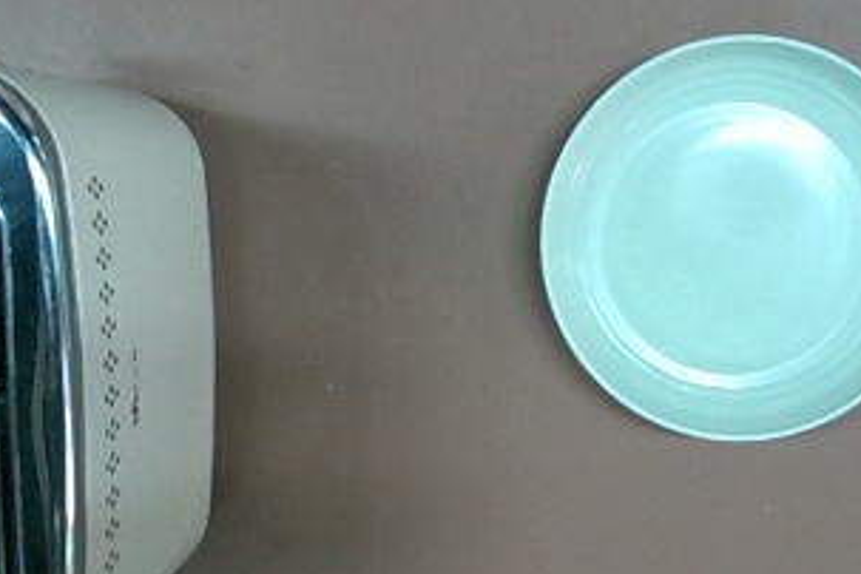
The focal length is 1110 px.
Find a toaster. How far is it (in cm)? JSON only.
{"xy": [4, 223], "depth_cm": 37.7}
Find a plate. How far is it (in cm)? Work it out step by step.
Position in the image: (743, 234)
Opposite edges: (743, 35), (743, 439)
Size in the image = 439 - 35 = 404 px
Real size: about 19.9 cm
Distance from the camera = focal length * real size / size in the image = 1110 * 19.9 / 404 = 54.7 cm
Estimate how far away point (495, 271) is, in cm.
56.3
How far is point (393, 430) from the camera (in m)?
0.572
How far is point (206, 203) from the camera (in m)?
0.536
